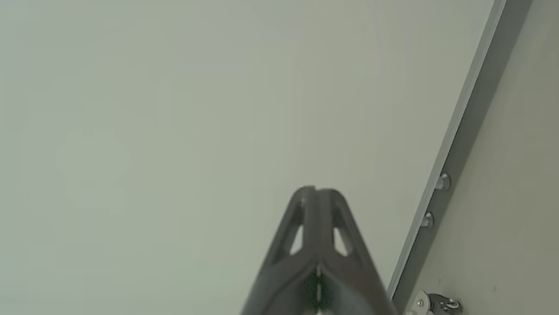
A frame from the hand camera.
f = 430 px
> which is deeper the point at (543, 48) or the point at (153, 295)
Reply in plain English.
The point at (153, 295), I'd say.
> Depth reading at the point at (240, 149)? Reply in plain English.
I'd say 700mm.
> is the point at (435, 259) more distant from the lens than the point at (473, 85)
yes
